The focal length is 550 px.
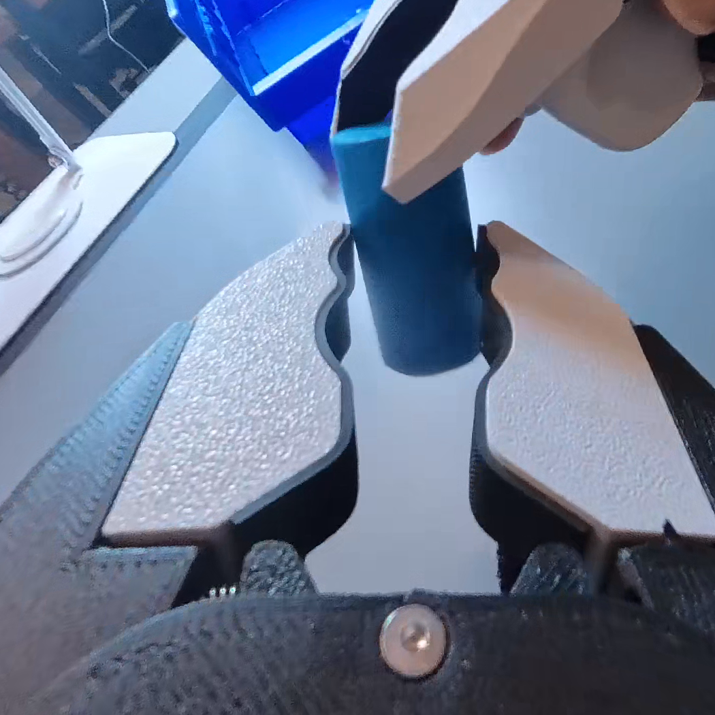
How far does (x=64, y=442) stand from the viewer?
8.1 cm

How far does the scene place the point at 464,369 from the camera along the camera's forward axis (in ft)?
0.658

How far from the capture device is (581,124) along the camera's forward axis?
0.103 meters

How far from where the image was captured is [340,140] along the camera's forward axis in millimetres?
116

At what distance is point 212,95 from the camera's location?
0.456m

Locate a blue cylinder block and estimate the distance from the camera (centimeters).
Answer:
[415, 284], 12.6 centimeters

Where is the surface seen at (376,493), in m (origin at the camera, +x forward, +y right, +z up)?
(0.196, 0.008, -0.043)

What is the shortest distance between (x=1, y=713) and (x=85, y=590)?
0.011m

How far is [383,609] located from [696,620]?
0.032 m

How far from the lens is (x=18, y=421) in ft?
1.083

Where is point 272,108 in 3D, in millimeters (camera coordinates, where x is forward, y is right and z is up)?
(298, -47, 142)

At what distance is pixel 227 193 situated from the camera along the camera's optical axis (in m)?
0.354

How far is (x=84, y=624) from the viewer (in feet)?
0.206
